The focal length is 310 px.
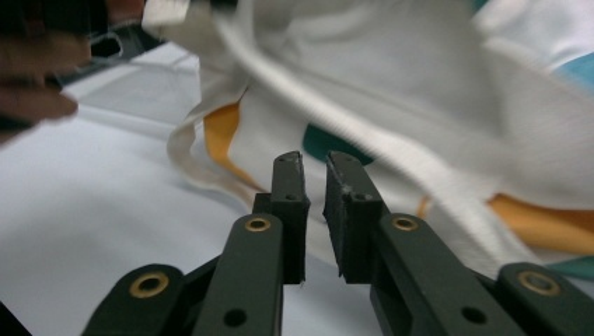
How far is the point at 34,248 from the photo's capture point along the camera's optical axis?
23.9cm

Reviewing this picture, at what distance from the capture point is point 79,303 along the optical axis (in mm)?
194

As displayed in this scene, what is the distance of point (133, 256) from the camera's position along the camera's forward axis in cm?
21.7

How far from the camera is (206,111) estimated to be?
0.240 meters

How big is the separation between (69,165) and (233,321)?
370 millimetres

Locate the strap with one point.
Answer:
[308,102]

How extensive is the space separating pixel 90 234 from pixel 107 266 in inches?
1.76

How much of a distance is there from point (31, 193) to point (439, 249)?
1.235 feet

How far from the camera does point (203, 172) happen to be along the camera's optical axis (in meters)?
0.258

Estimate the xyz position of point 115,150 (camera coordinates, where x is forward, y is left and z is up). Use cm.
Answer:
(34.1, 20.3, 1.9)

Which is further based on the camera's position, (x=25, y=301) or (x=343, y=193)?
(x=25, y=301)

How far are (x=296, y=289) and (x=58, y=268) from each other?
0.582 feet

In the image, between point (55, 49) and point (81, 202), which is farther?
point (81, 202)

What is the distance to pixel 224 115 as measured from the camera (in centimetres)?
23.4

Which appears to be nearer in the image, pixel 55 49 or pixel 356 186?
pixel 356 186

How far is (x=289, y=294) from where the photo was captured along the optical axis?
17.7 centimetres

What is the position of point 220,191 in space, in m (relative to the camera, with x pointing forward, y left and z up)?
(0.254, 0.063, -0.020)

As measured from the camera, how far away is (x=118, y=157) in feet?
1.073
